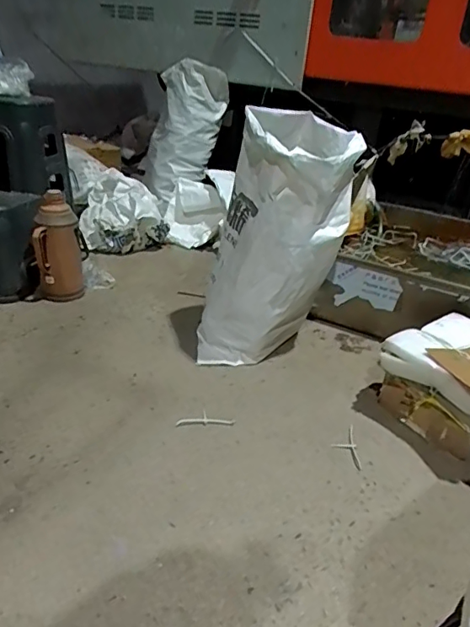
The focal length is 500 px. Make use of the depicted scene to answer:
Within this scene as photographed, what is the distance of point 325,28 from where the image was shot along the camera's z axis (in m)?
2.29

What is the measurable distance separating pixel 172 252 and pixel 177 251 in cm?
2.9

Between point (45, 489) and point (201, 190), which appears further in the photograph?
point (201, 190)

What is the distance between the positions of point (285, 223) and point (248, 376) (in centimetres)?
47.2

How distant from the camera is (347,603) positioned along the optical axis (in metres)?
0.92

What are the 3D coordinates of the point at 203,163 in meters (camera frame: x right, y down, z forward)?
(-0.164, -0.775, 2.612)

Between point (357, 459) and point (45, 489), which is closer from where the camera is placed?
point (45, 489)

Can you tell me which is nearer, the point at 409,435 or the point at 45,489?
the point at 45,489

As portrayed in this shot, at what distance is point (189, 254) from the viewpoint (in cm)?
235.8

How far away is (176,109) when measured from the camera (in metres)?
2.37

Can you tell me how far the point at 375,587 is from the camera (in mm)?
954

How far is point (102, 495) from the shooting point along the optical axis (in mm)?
1100

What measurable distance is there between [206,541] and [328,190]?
902 millimetres

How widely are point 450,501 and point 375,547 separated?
0.819ft

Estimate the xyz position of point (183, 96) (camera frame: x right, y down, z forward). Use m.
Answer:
(-0.244, -1.022, 2.374)

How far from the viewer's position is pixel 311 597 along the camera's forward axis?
921mm

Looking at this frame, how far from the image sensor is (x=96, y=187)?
2244 millimetres

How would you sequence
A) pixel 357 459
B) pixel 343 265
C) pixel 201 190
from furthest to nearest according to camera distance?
pixel 201 190 > pixel 343 265 > pixel 357 459

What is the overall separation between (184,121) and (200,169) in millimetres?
246

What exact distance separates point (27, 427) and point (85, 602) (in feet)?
1.67

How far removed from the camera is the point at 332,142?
1.51 metres

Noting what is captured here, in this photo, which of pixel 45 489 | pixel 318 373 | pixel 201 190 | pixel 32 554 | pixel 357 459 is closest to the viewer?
pixel 32 554

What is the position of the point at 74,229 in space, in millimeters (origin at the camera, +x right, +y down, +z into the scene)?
(-567, -296, 1780)
